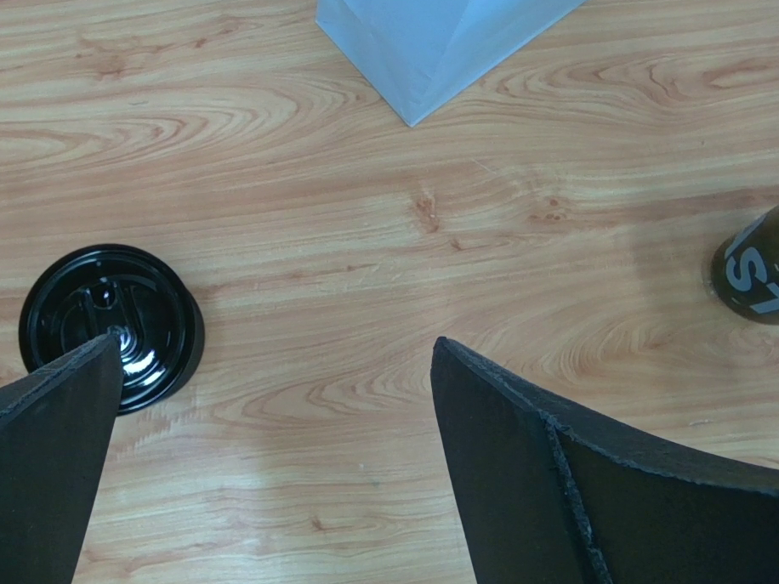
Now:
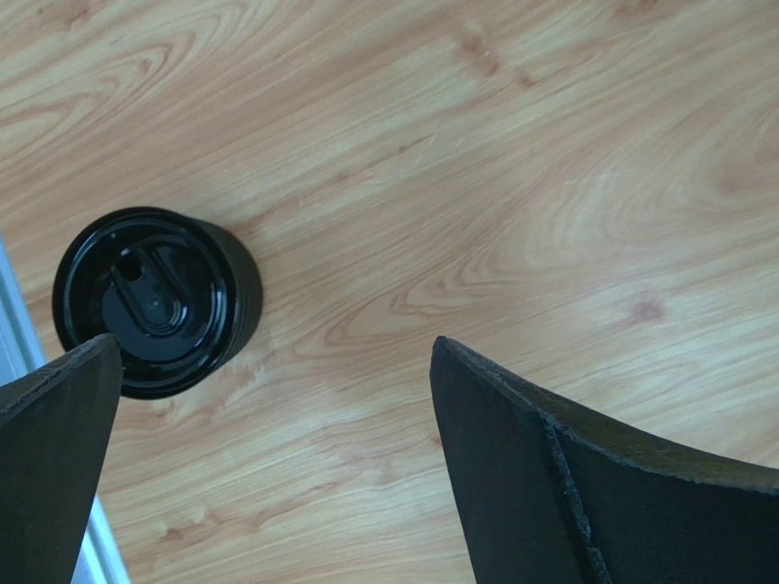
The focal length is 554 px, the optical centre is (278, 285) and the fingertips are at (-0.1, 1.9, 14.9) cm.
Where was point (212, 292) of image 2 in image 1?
[167, 339]
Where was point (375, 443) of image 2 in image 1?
[262, 514]
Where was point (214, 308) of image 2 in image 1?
[165, 353]
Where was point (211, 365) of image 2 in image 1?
[141, 405]
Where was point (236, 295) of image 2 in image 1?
[193, 347]
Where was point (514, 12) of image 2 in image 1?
[459, 192]
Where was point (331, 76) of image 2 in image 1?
[309, 192]
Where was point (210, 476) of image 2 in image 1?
[99, 511]
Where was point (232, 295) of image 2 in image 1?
[189, 345]
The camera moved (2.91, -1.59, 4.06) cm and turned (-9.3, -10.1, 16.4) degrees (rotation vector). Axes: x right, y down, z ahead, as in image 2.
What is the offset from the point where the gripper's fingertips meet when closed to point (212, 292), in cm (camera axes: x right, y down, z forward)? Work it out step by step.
Same point in image 1: (167, 339)
Lens distortion: small
With the camera's turn undone = (167, 339) rotated by (9.3, 10.1, -16.4) degrees = (272, 264)
Parallax in x = 272 - 212 = 60 px
Pixels from centre = 272 - 278 = -6 px
Depth = (focal length * move right - pixels from centre * move ahead) / parallax = (554 * 2.91 - (-6) * 4.06) / 60 = (1612.14 - (-24.36)) / 60 = 1636.5 / 60 = 27.3 cm
Right of the camera = (x - centre x) * depth / focal length = (212 - 278) * 27.3 / 554 = -3.3 cm
Down from the camera = (y - centre y) * depth / focal length = (292 - 285) * 27.3 / 554 = 0.3 cm
From the fingertips = (right, down, depth) - fingertips = (-3.3, 0.3, 27.3) - (-0.1, 1.9, 14.9) = (-3.2, -1.6, 12.4) cm
If I closed now, would that point be between the fingertips? no
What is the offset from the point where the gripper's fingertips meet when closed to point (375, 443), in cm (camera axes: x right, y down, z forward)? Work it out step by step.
Same point in image 1: (262, 514)
Lens distortion: small
With the camera's turn undone = (262, 514) rotated by (9.3, 10.1, -16.4) degrees = (409, 401)
Parallax in y = 401 - 443 = -42 px
Pixels from centre = 401 - 285 = 116 px
Depth = (focal length * move down - pixels from centre * move ahead) / parallax = (554 * (-1.59) - 116 * 4.06) / (-42) = (-880.86 - 470.96) / (-42) = -1351.82 / (-42) = 32.2 cm
Right of the camera = (x - centre x) * depth / focal length = (375 - 278) * 32.2 / 554 = 5.6 cm
Down from the camera = (y - centre y) * depth / focal length = (443 - 285) * 32.2 / 554 = 9.2 cm
From the fingertips = (right, down, depth) - fingertips = (5.6, 9.2, 32.2) - (-0.1, 1.9, 14.9) = (5.7, 7.3, 17.3) cm
If I closed now, would that point be between the fingertips? no
